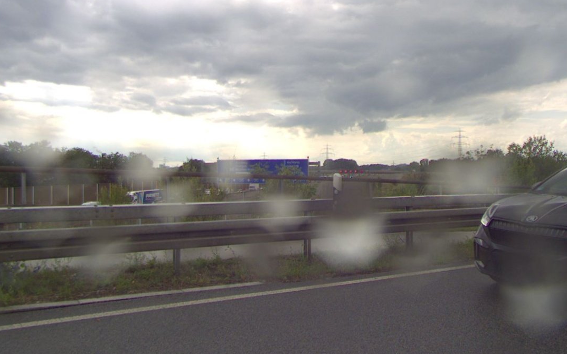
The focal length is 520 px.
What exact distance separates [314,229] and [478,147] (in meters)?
58.9

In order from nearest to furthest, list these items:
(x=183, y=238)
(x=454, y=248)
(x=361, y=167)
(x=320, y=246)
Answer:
(x=183, y=238), (x=320, y=246), (x=454, y=248), (x=361, y=167)

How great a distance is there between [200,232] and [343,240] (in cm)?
279

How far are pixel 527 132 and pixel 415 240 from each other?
6513 cm

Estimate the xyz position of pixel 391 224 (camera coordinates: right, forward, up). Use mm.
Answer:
(1640, 7999, -694)

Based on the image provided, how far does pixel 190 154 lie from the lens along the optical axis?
11888 mm

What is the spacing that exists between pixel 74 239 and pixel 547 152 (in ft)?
216

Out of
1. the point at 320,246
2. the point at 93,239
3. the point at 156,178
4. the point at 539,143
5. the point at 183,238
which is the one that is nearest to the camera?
the point at 93,239

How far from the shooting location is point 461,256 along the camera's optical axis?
806 cm

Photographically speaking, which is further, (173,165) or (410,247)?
(173,165)

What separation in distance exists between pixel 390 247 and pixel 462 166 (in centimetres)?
5749

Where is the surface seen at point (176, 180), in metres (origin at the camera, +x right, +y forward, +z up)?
(-2.36, 11.36, -0.07)

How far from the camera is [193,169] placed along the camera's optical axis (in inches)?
399

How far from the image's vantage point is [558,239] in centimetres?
603

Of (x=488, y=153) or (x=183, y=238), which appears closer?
(x=183, y=238)

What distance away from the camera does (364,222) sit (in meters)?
7.79

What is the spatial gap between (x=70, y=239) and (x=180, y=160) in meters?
6.09

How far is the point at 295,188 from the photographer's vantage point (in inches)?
474

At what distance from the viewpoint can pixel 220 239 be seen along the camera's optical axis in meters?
6.63

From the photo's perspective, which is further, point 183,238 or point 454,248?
point 454,248

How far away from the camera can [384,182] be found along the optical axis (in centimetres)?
1418

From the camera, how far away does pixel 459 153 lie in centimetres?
6144

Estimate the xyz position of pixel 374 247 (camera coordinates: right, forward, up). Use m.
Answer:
(1.41, 8.24, -1.06)
